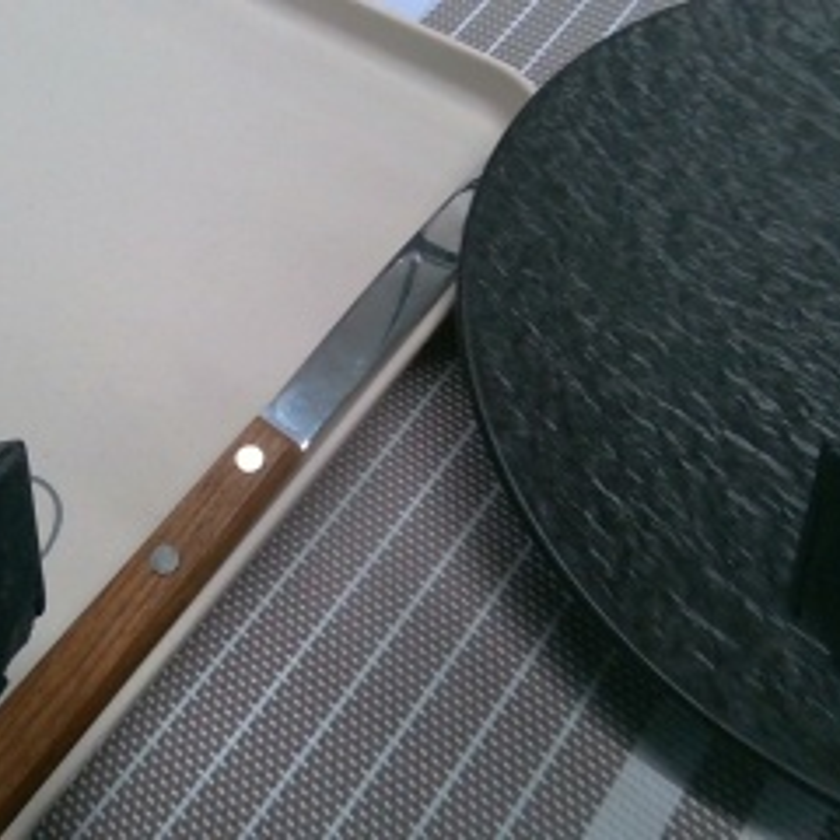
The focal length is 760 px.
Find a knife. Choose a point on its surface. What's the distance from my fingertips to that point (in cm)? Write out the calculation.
Where the fingertips would meet: at (402, 463), depth ≈ 11.2 cm
Knife: at (47, 712), depth ≈ 14.2 cm
Forward = object depth - fingertip depth = 14.2 - 11.2 = 3.0 cm
Right of the fingertips ≈ -6.4 cm
Down from the fingertips ≈ 4.8 cm
Straight-line distance = √(forward² + right² + down²) = √(3.0² + (-6.4)² + 4.8²) = 8.5 cm
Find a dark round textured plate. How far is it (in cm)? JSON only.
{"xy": [771, 260], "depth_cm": 18.0}
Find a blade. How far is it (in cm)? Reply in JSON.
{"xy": [362, 341], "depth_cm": 17.8}
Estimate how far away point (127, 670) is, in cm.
14.7
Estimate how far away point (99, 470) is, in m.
0.176
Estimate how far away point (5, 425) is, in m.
0.182
